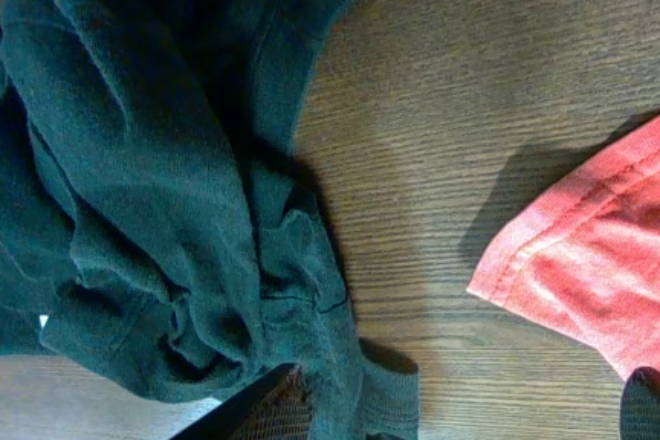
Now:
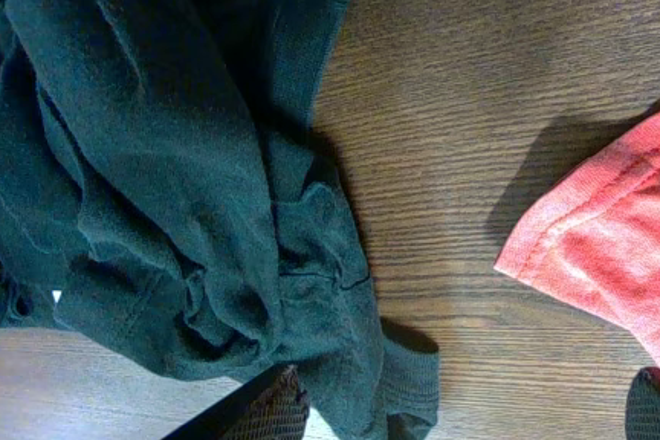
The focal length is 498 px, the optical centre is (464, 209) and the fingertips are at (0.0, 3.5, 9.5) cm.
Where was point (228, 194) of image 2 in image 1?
[211, 221]
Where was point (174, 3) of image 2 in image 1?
[159, 46]
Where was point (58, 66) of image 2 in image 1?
[49, 106]
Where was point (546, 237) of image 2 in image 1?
[515, 260]
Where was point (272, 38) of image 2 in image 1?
[254, 74]
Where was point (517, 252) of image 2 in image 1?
[488, 275]
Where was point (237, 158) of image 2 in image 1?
[219, 187]
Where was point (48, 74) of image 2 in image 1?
[38, 112]
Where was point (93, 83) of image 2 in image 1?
[82, 121]
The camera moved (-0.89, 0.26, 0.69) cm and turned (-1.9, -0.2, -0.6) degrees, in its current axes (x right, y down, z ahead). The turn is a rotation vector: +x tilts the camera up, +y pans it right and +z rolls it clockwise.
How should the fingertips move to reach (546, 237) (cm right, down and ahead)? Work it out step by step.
In image 1: (515, 260)
Lens distortion: small
With the camera's turn undone = (515, 260) rotated by (1.9, 0.2, 0.6) degrees = (516, 244)
Disparity in x = 516 - 546 = -30 px
Pixels from centre = 516 - 464 = 52 px
Depth = (focal length · move right - pixels from centre · move ahead) / disparity = (498 · (-0.89) - 52 · 0.69) / (-30) = (-443.22 - 35.88) / (-30) = -479.1 / (-30) = 16.0 cm
Right of the camera = (x - centre x) · depth / focal length = (546 - 464) · 16.0 / 498 = 2.6 cm
Down from the camera = (y - centre y) · depth / focal length = (237 - 209) · 16.0 / 498 = 0.9 cm
From the fingertips = (right, down, depth) - fingertips = (2.6, 0.9, 16.0) - (0.0, 3.5, 9.5) = (2.6, -2.6, 6.5) cm
Between the fingers? no
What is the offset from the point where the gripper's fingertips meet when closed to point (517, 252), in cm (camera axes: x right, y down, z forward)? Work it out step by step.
In image 1: (488, 275)
Lens distortion: small
With the camera's turn undone = (488, 275) rotated by (1.9, 0.2, 0.6) degrees = (489, 259)
Disparity in x = 489 - 517 = -28 px
Pixels from centre = 489 - 464 = 25 px
Depth = (focal length · move right - pixels from centre · move ahead) / disparity = (498 · (-0.89) - 25 · 0.69) / (-28) = (-443.22 - 17.25) / (-28) = -460.47 / (-28) = 16.4 cm
Right of the camera = (x - centre x) · depth / focal length = (517 - 464) · 16.4 / 498 = 1.7 cm
Down from the camera = (y - centre y) · depth / focal length = (252 - 209) · 16.4 / 498 = 1.4 cm
From the fingertips = (right, down, depth) - fingertips = (1.7, 1.4, 16.4) - (0.0, 3.5, 9.5) = (1.7, -2.1, 6.9) cm
Between the fingers? no
